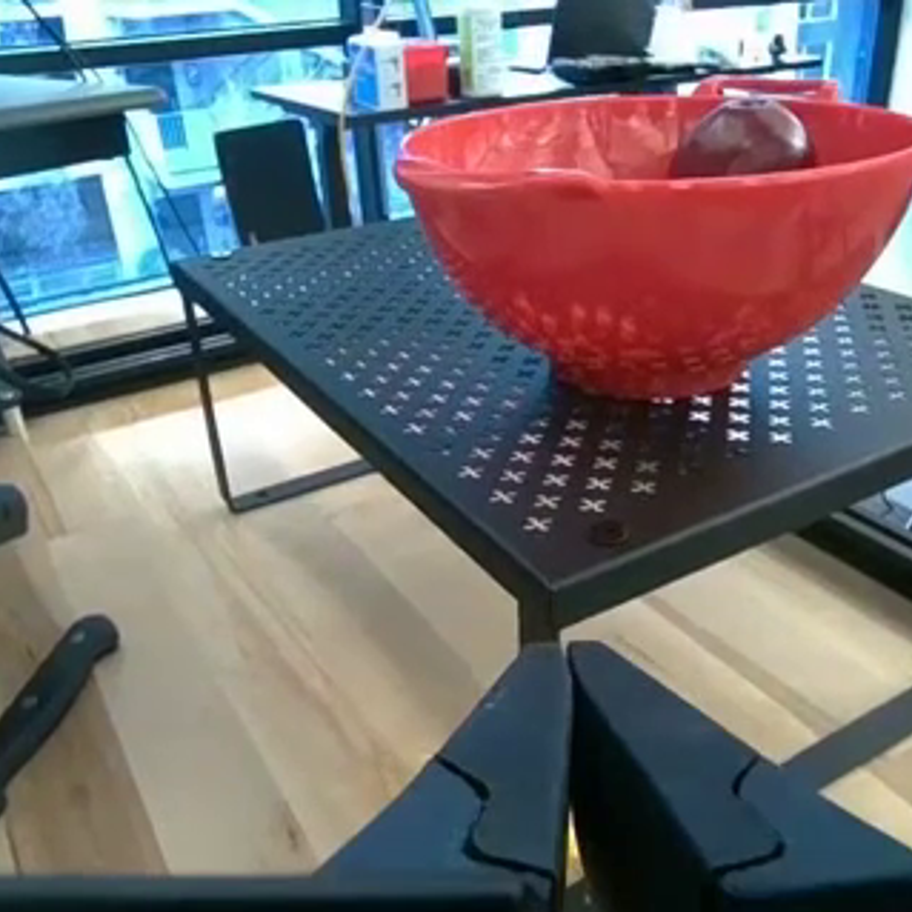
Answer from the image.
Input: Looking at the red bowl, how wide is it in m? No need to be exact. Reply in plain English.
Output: Edge to edge, the red bowl spans 0.12 m.
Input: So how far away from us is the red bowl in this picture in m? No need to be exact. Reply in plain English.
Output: The red bowl is at a depth of 0.22 m.
